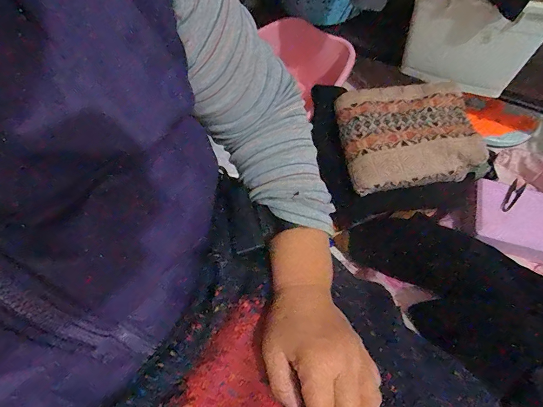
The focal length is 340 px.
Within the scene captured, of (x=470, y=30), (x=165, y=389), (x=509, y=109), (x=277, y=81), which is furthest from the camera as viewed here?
(x=509, y=109)

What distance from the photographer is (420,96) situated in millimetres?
718

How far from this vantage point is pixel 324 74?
3.282ft

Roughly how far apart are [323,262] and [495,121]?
972mm

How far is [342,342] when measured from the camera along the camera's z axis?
285 millimetres

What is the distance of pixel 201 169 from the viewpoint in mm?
252

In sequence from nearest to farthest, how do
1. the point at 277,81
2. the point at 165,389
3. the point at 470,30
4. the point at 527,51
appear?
the point at 165,389 < the point at 277,81 < the point at 527,51 < the point at 470,30

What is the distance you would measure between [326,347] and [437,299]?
1.659ft

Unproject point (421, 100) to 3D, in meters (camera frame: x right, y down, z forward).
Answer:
(0.324, -0.223, 0.710)

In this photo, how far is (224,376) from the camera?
1.036 ft

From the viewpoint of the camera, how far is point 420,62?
88.9 centimetres

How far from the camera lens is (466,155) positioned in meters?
0.65

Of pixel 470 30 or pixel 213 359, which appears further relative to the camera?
pixel 470 30

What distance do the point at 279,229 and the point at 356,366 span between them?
0.463 ft

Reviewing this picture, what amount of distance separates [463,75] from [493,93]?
0.09m

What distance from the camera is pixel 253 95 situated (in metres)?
0.32

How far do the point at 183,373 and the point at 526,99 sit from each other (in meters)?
1.04

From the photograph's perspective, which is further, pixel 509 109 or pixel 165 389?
pixel 509 109

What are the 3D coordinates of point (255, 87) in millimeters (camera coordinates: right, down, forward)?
(-14, -107, 313)

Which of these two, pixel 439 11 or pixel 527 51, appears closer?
pixel 527 51

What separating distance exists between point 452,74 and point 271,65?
713 mm

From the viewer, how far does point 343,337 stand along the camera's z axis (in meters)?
0.29

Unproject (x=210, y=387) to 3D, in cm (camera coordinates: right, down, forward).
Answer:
(-5.5, 16.6, 31.1)
